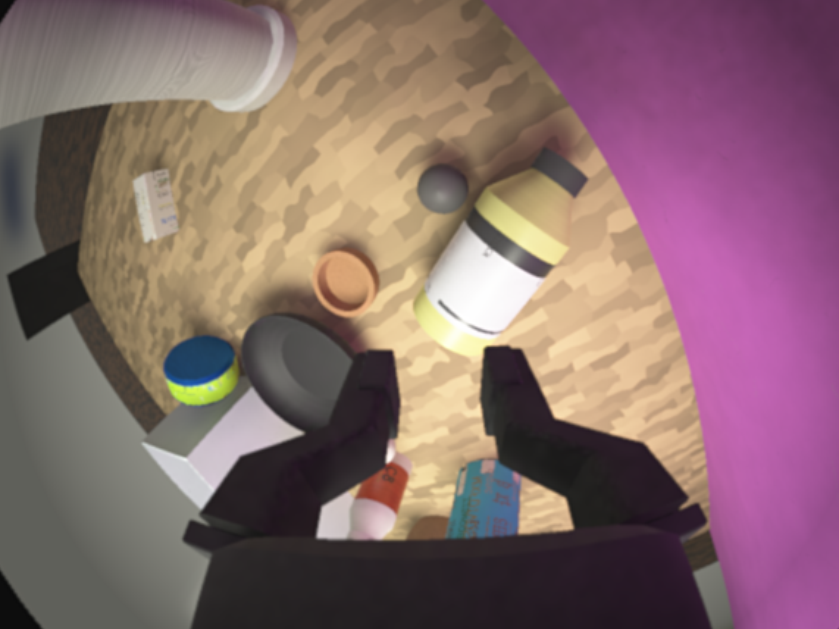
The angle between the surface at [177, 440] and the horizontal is 90°.
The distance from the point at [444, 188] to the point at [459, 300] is 62 mm.
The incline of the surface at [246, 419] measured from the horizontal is 90°.
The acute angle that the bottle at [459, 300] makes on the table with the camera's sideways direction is 60°.
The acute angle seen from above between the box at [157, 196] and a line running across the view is 84°.
